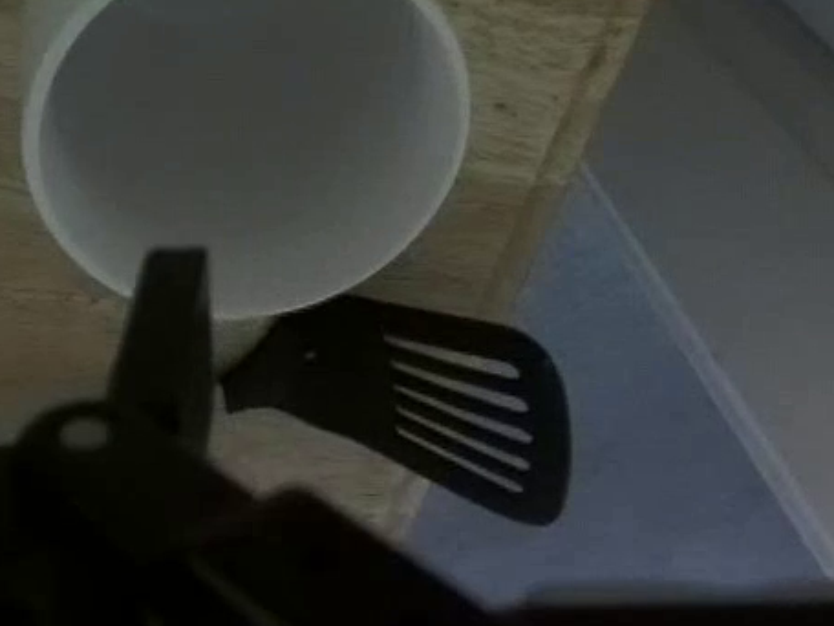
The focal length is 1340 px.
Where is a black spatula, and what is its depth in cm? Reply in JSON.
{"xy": [423, 383], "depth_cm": 42.9}
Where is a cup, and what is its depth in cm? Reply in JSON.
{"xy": [251, 107], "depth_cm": 33.0}
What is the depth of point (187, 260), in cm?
14.9
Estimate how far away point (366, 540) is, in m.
0.093
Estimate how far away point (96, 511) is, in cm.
10.5
